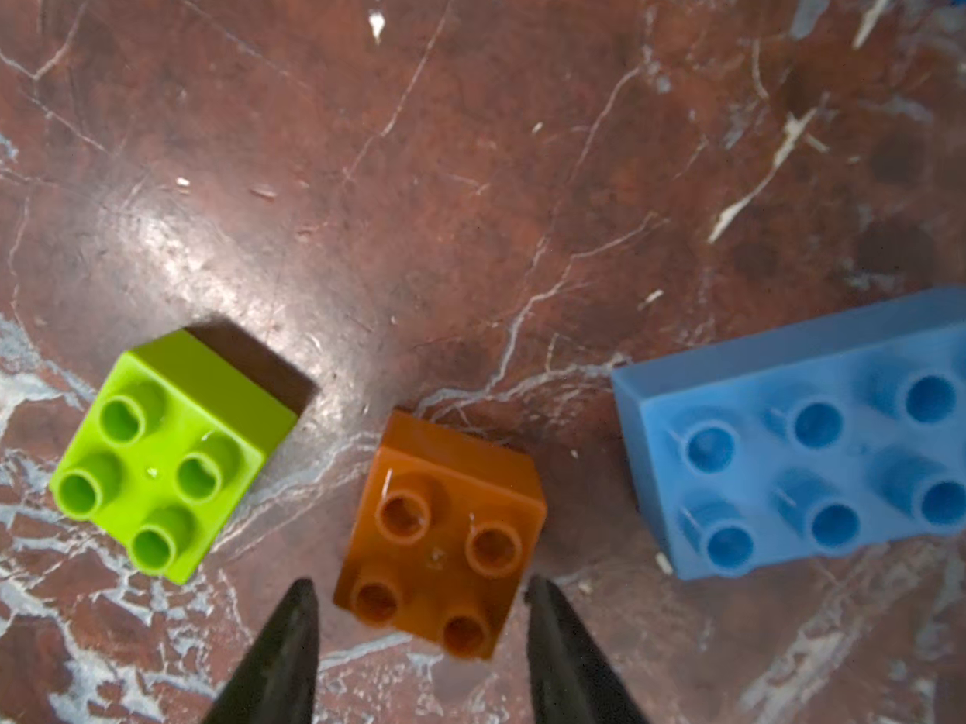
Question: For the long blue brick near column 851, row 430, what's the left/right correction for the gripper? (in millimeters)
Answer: right: 69 mm

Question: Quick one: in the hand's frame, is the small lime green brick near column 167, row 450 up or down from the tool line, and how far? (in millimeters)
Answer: up: 22 mm

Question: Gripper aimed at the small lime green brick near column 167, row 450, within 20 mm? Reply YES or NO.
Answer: NO

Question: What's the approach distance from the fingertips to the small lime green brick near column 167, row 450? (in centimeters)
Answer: 1.2 cm

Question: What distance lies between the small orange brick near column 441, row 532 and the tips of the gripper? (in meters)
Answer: 0.014 m

